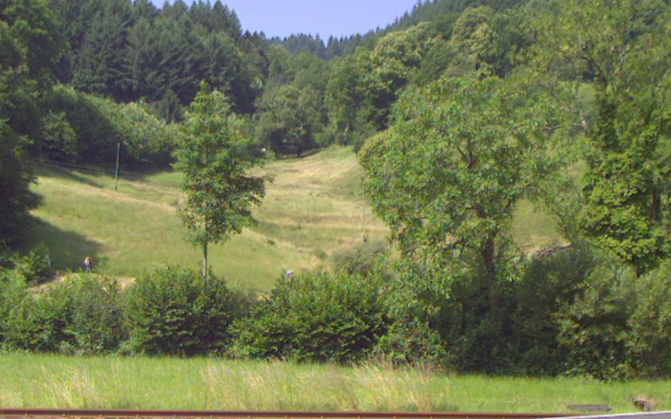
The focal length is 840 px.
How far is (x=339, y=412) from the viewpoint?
15.3 m

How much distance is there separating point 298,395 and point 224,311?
23139 millimetres

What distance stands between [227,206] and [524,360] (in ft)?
48.1

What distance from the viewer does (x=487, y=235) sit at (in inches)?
1486

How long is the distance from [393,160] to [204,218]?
9.34 meters

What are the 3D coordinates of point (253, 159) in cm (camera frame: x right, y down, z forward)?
(-389, -227, 3995)

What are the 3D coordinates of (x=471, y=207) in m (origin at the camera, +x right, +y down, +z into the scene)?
(5.62, 0.05, 37.48)

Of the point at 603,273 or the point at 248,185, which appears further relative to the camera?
the point at 248,185

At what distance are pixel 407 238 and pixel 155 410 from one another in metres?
21.6

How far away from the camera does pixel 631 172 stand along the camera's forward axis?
43563 millimetres

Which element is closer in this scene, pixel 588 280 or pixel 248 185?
pixel 588 280

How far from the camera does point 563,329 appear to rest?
1444 inches

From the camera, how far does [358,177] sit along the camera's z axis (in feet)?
121

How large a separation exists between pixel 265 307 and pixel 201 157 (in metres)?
7.64

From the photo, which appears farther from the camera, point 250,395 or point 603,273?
point 603,273

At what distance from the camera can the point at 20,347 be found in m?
32.8

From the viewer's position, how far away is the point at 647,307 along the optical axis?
3453cm

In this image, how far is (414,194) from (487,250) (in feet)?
18.6

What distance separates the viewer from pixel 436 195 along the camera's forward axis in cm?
3306

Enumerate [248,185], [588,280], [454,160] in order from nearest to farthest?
[454,160], [588,280], [248,185]

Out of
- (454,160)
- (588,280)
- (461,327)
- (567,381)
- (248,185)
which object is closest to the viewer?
(567,381)

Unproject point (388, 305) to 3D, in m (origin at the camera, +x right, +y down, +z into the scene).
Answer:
(2.10, 3.75, 34.79)

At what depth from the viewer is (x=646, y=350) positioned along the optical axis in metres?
35.7
